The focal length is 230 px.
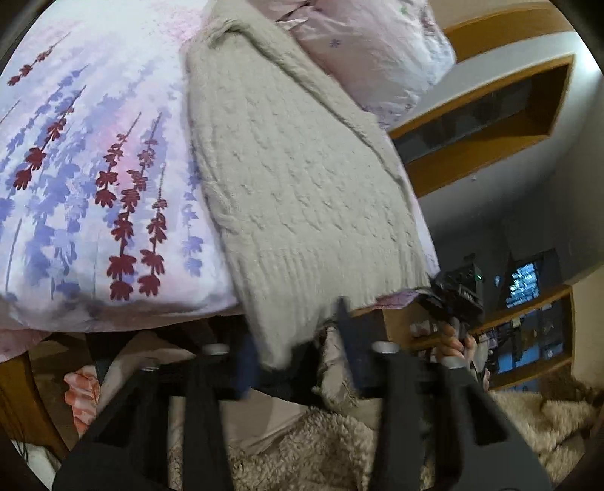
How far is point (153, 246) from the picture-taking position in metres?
0.068

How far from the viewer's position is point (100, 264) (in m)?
0.052

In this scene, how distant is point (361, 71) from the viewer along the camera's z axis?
352mm

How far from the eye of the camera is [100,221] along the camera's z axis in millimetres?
55

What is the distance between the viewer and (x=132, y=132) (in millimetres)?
68

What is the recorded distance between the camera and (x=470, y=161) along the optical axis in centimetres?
123.0

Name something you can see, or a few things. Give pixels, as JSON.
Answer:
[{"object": "pink flowered pillow", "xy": [378, 49]}, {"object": "flowered bedsheet", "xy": [87, 159]}, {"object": "cream cable-knit sweater", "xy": [295, 170]}]

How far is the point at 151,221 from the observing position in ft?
0.229
